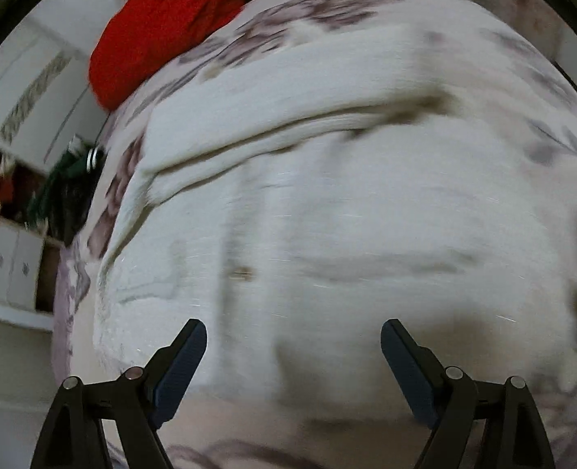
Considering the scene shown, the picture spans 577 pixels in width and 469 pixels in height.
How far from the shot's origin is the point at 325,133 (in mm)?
256

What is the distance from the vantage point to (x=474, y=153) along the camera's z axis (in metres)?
0.182

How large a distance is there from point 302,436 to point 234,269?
17.7 centimetres

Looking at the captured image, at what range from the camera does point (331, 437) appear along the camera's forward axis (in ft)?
0.522

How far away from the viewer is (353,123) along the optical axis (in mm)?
236

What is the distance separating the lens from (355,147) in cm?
23.9

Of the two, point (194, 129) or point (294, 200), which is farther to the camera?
point (194, 129)

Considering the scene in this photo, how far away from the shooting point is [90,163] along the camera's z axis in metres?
0.563

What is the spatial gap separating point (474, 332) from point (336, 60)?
30.1 cm

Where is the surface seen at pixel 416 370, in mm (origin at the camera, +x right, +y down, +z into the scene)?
(46, 48, 71)

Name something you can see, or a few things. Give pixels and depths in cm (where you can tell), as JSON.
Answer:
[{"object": "red garment", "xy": [160, 33]}, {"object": "white fleece garment", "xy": [352, 228], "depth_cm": 20.9}]

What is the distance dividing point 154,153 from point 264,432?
14.80 inches

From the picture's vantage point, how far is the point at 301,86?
246 millimetres

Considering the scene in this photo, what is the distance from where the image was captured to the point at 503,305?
13.1 centimetres

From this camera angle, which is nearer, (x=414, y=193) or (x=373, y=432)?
(x=373, y=432)

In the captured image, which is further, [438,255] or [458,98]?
[458,98]

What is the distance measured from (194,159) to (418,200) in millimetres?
264

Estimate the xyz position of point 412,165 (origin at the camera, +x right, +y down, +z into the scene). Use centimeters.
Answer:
(11.4, -6.6, 20.7)
